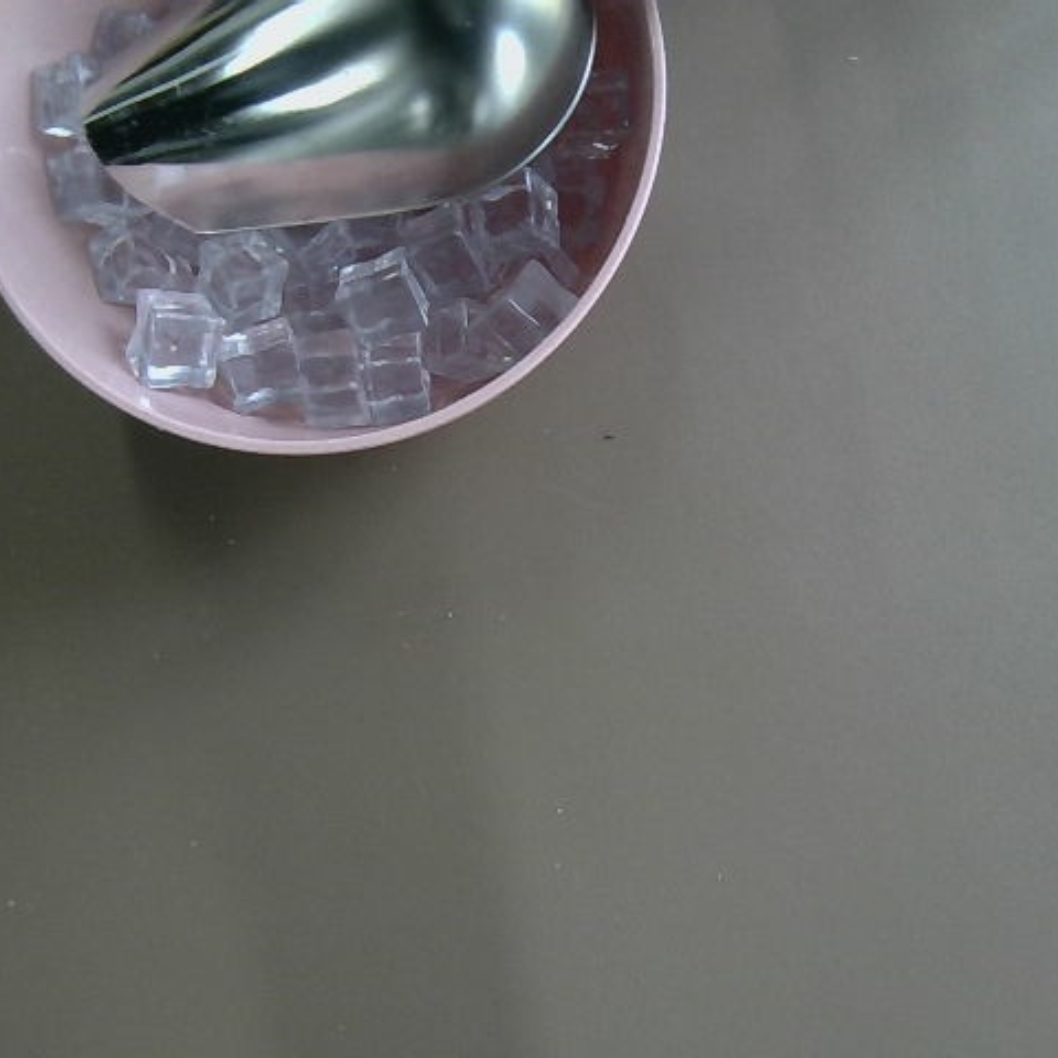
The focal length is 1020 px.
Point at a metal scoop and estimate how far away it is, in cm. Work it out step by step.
Position in the image: (342, 78)
Edge pixels: (84, 115), (567, 115)
Apparent span = 567 - 84 = 483 px
True span: about 13.8 cm
Distance from the camera = focal length * true span / apparent span = 1020 * 13.8 / 483 = 29.1 cm
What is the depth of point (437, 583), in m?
0.36
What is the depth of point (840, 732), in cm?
35.1
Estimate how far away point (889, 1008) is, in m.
0.34
